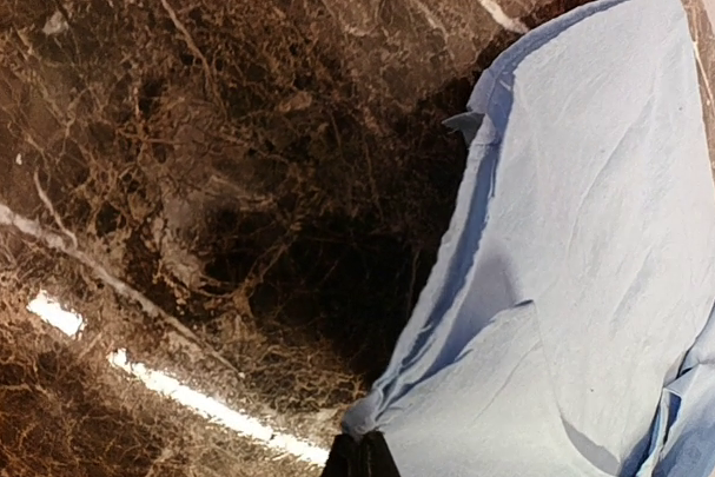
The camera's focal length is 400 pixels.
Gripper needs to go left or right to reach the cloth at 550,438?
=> From the hand's current position, the cloth at 550,438 is to the right.
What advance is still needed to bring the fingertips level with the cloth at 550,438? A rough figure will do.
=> Moving straight along its axis, the tool tip reaches the level of the cloth at 550,438 after 7 cm.
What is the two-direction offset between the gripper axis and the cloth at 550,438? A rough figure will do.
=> The alignment correction needed for the cloth at 550,438 in the gripper's frame is 11 cm right and 10 cm down.
